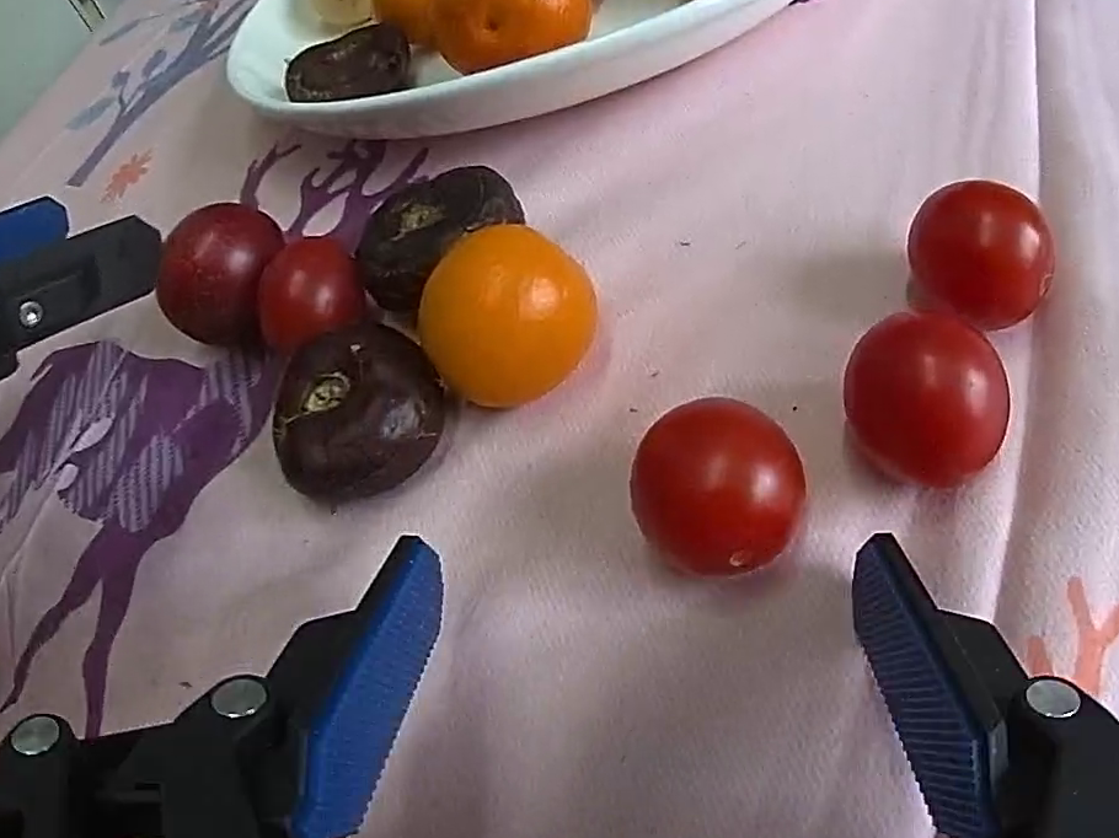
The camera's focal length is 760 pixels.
Which of the orange located at 506,307 or the red tomato located at 717,479 would come nearer the other if slid rightward in the camera's view? Answer in JSON.
=> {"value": "the orange"}
Looking from the camera, where would a wedge on the orange located at 506,307 stop it from drifting sideways into the red tomato located at 717,479, right or left? Answer in JSON.
=> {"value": "right"}
A scanner reads this picture one horizontal line at a time, beginning with the bottom line. Which of the orange located at 506,307 or the red tomato located at 717,479 does it reach first? Answer in JSON.
=> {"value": "the red tomato"}
